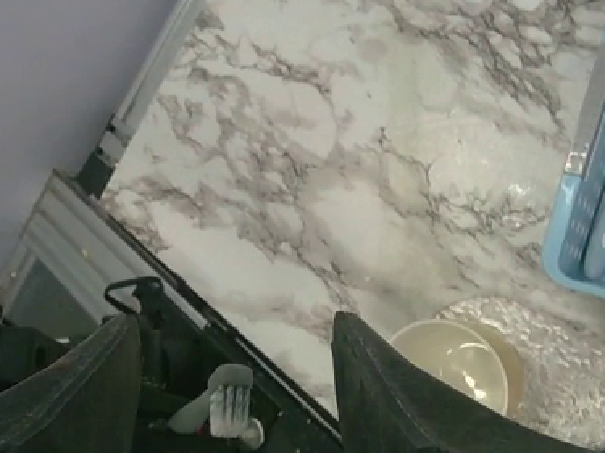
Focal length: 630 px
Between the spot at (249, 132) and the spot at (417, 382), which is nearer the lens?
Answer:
spot at (417, 382)
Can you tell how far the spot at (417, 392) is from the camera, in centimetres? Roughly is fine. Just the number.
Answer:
9
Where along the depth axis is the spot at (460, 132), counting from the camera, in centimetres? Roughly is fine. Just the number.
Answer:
50
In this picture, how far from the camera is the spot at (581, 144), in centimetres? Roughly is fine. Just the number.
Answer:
38
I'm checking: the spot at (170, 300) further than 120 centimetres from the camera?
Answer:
no
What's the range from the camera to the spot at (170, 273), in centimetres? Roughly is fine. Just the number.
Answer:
62
